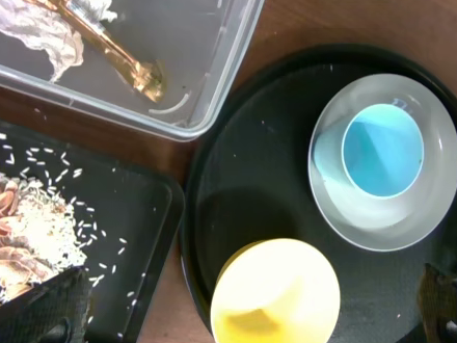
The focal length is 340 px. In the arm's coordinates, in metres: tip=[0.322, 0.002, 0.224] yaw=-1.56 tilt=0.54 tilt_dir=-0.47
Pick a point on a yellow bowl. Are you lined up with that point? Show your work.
Yellow bowl: at (275, 297)
Spot straight below the gripper: (191, 203)
Error right in the image ≈ 0.085 m
Error up in the image ≈ -0.098 m
Image right, in the arm's axes = (cos(yaw), sin(yaw)) = (cos(-1.56), sin(-1.56)) = (0.011, -1.000)
Image up, in the arm's axes = (-sin(yaw), cos(yaw)) = (1.000, 0.011)
Move = error right × image right + error up × image up = 0.085 × (0.011, -1.000) + (-0.098) × (1.000, 0.011) = (-0.097, -0.086) m
New position = tip + move = (0.322, 0.002) + (-0.097, -0.086) = (0.225, -0.084) m
Length of the move = √((-0.097)² + (-0.086)²) = 0.130 m
Lined up (within 0.02 m)? 0.130 ≥ 0.02, so no
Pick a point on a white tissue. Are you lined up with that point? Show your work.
White tissue: at (26, 22)
Spot straight below the gripper: (191, 203)
Error right in the image ≈ -0.135 m
Error up in the image ≈ 0.150 m
Image right, in the arm's axes = (cos(yaw), sin(yaw)) = (cos(-1.56), sin(-1.56)) = (0.011, -1.000)
Image up, in the arm's axes = (-sin(yaw), cos(yaw)) = (1.000, 0.011)
Move = error right × image right + error up × image up = -0.135 × (0.011, -1.000) + 0.150 × (1.000, 0.011) = (0.149, 0.137) m
New position = tip + move = (0.322, 0.002) + (0.149, 0.137) = (0.471, 0.139) m
Length of the move = √(0.149² + 0.137²) = 0.202 m
Lined up (within 0.02 m)? 0.202 ≥ 0.02, so no
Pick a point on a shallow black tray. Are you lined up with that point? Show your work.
Shallow black tray: at (250, 201)
Spot straight below the gripper: (191, 203)
Error right in the image ≈ 0.059 m
Error up in the image ≈ 0.000 m
Image right, in the arm's axes = (cos(yaw), sin(yaw)) = (cos(-1.56), sin(-1.56)) = (0.011, -1.000)
Image up, in the arm's axes = (-sin(yaw), cos(yaw)) = (1.000, 0.011)
Move = error right × image right + error up × image up = 0.059 × (0.011, -1.000) + 0.000 × (1.000, 0.011) = (0.001, -0.059) m
New position = tip + move = (0.322, 0.002) + (0.001, -0.059) = (0.323, -0.057) m
Length of the move = √(0.001² + (-0.059)²) = 0.059 m
Lined up (within 0.02 m)? 0.059 ≥ 0.02, so no
